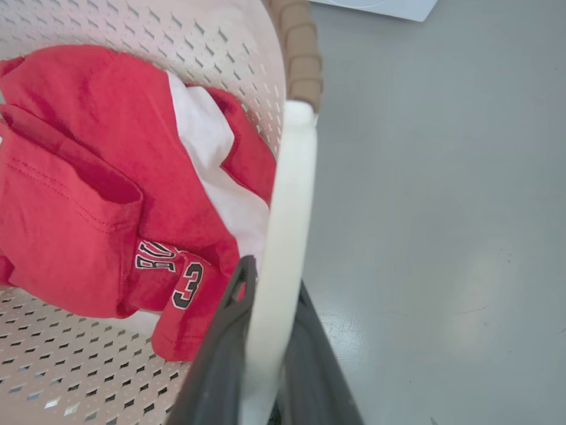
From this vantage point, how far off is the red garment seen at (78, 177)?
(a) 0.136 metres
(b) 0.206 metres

(a)

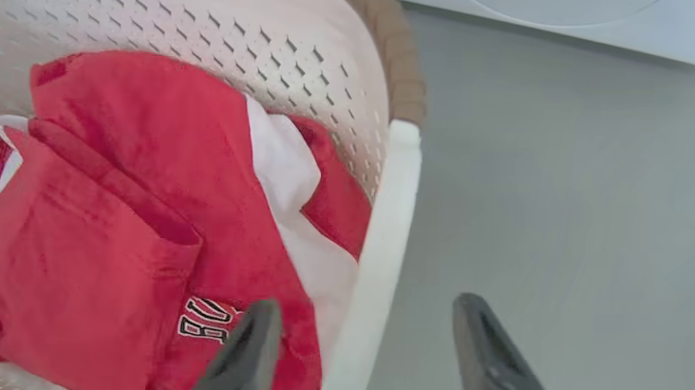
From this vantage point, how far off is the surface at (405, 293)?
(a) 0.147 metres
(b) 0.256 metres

(b)

